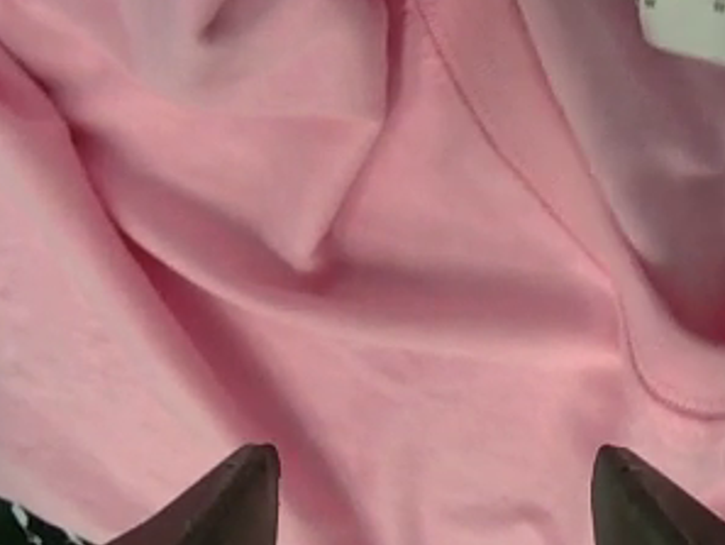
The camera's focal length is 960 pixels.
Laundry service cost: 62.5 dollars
Operator: Estimate, in the real 3D scene, the distance from the shirt @ (460, 355) to point (643, 196). In cm, please.
Robot: Approximately 6.7 centimetres.
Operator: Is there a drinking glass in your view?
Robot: No, there isn't.
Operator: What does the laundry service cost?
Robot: The laundry service costs 62.5 dollars.
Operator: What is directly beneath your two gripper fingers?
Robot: Pink fabric
Operator: If I drew a straight line from point (723, 526) to point (140, 287), how long would it be? In cm, please.
Robot: Approximately 18.8 centimetres.
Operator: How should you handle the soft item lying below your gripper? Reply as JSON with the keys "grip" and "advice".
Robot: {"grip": "gentle pinch on a raised fold", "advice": "lift slowly and avoid stretching the fabric"}
Operator: How much depth separates point (255, 40) from point (172, 365)? In cm, please.
Robot: Approximately 9.7 centimetres.
